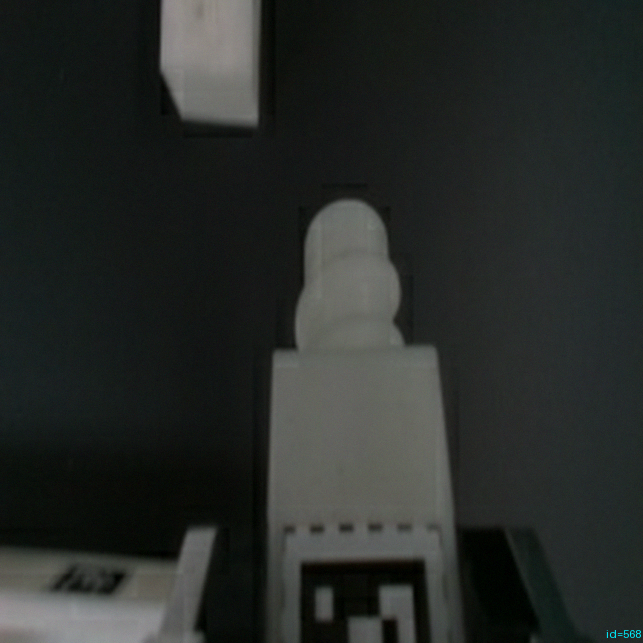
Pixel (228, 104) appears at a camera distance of 17.2cm.
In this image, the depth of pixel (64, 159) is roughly 17.7cm.
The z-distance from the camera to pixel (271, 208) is 18.4cm.
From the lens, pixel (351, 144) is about 18.8cm away.
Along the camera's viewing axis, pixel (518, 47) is 19.6cm out.
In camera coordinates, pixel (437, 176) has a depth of 19.1cm.
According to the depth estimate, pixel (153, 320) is 17.8cm from the camera.
